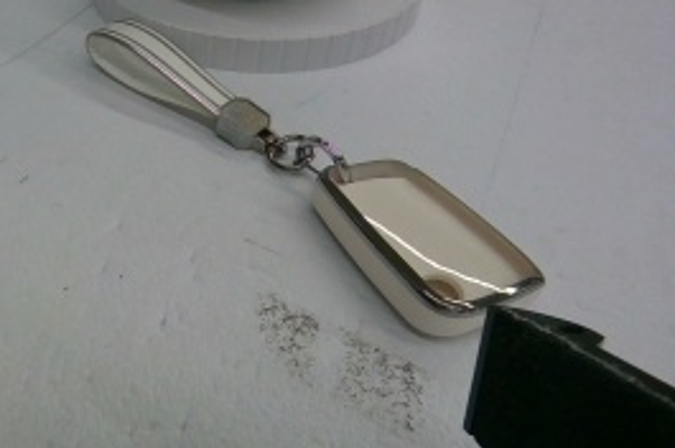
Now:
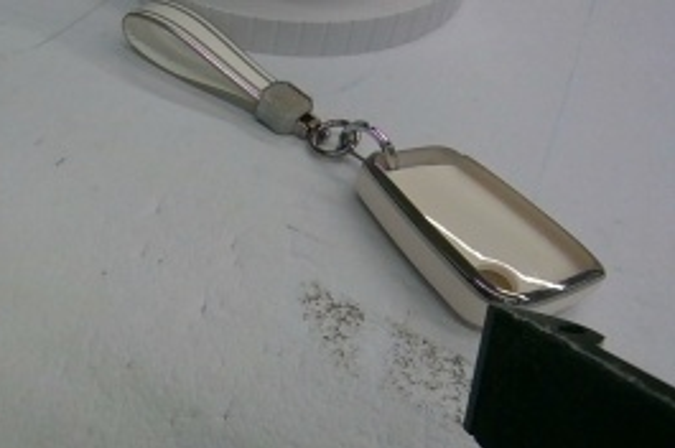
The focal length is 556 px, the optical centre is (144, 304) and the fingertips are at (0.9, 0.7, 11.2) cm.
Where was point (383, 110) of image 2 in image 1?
[338, 125]
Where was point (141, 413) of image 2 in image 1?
[100, 426]
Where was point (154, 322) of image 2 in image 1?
[114, 335]
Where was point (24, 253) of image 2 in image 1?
out of view
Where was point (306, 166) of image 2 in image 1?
[264, 180]
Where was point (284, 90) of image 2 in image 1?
[242, 106]
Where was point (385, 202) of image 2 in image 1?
[338, 215]
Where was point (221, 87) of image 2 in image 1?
[182, 104]
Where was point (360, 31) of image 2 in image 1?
[317, 48]
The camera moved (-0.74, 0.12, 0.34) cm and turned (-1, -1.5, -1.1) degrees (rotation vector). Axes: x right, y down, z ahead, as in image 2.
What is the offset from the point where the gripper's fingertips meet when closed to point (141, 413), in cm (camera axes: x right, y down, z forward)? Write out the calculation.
Match in image 1: (100, 426)
Lens distortion: small
Corrected for the turn = (100, 426) rotated by (1, 1.5, 1.1) degrees = (113, 415)
Parallax in x = 113 − 141 = -28 px
Pixels from centre = 113 − 144 = -31 px
Depth = (focal length × move right − pixels from centre × move ahead) / parallax = (556 × (-0.74) − (-31) × 0.34) / (-28) = (-411.44 − (-10.54)) / (-28) = -400.9 / (-28) = 14.3 cm
Right of the camera = (x − centre x) × depth / focal length = (141 − 144) × 14.3 / 556 = -0.1 cm
Down from the camera = (y − centre y) × depth / focal length = (413 − 304) × 14.3 / 556 = 2.8 cm
From the fingertips = (right, down, depth) − fingertips = (-0.1, 2.8, 14.3) − (0.9, 0.7, 11.2) = (-1.0, 2.1, 3.1) cm
If I closed now, would that point be between the fingertips? no
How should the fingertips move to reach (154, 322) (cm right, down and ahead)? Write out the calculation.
Match in image 1: (114, 335)
Lens distortion: small
Corrected for the turn = (114, 335) rotated by (1, 1.5, 1.1) degrees = (128, 325)
Parallax in x = 128 − 154 = -26 px
Pixels from centre = 128 − 144 = -16 px
Depth = (focal length × move right − pixels from centre × move ahead) / parallax = (556 × (-0.74) − (-16) × 0.34) / (-26) = (-411.44 − (-5.44)) / (-26) = -406 / (-26) = 15.6 cm
Right of the camera = (x − centre x) × depth / focal length = (154 − 144) × 15.6 / 556 = 0.3 cm
Down from the camera = (y − centre y) × depth / focal length = (322 − 304) × 15.6 / 556 = 0.5 cm
From the fingertips = (right, down, depth) − fingertips = (0.3, 0.5, 15.6) − (0.9, 0.7, 11.2) = (-0.6, -0.2, 4.4) cm
If I closed now, would that point be between the fingertips? no
